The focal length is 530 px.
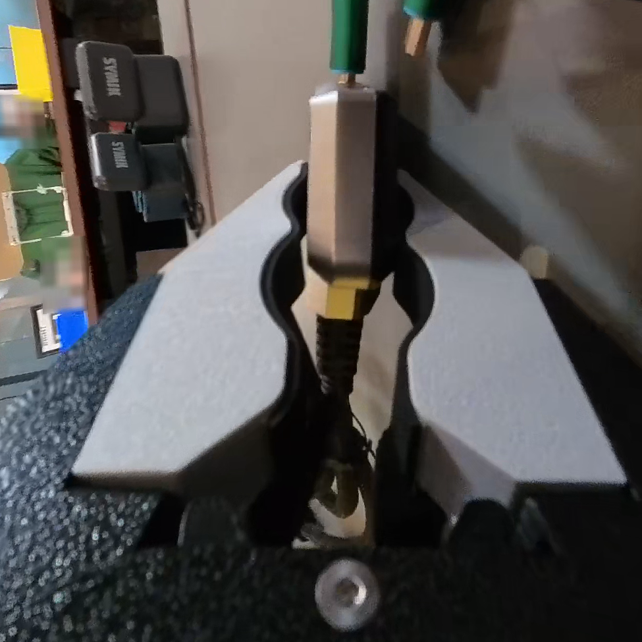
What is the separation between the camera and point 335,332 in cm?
13.0

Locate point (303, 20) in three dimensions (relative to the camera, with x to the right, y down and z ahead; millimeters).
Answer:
(-8, -130, 209)

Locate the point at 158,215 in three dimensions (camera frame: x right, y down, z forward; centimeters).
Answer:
(-16.2, -10.9, 52.6)

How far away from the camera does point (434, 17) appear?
0.392 feet

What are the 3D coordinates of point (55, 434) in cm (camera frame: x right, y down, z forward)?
(-3.4, 1.3, 7.3)

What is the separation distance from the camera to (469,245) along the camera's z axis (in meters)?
0.10

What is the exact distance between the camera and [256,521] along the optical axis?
4.53 inches

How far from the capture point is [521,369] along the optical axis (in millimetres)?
79

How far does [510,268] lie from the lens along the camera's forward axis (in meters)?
0.10

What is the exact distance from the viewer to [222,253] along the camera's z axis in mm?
100

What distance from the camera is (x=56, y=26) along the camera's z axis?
142.6cm

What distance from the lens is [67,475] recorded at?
69 mm
